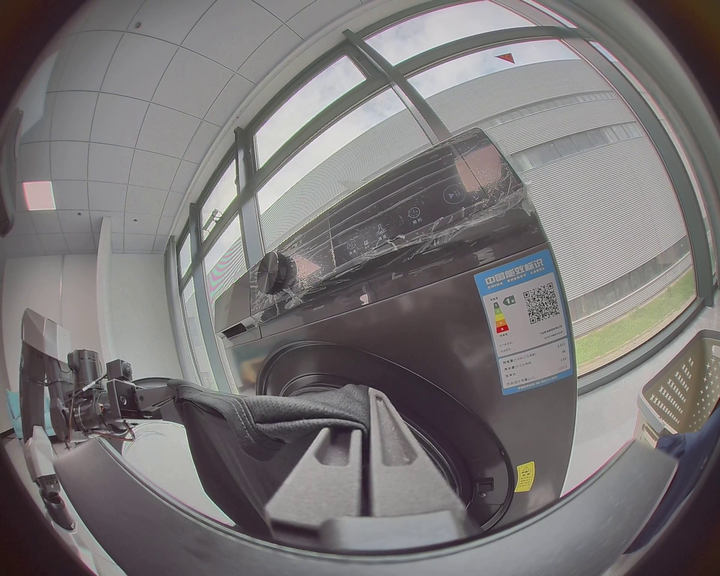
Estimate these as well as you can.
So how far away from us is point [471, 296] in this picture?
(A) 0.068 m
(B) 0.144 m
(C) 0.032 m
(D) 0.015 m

B

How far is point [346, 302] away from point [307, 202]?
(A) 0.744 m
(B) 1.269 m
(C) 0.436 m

B

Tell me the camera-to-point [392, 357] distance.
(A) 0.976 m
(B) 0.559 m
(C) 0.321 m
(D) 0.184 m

D

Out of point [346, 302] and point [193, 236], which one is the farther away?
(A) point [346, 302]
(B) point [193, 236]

B

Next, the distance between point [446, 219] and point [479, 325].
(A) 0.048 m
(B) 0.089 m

B

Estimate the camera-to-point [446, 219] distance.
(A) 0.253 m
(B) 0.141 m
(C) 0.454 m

B

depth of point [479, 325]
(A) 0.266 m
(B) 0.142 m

B

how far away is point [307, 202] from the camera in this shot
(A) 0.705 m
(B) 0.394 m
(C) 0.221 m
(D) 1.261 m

D

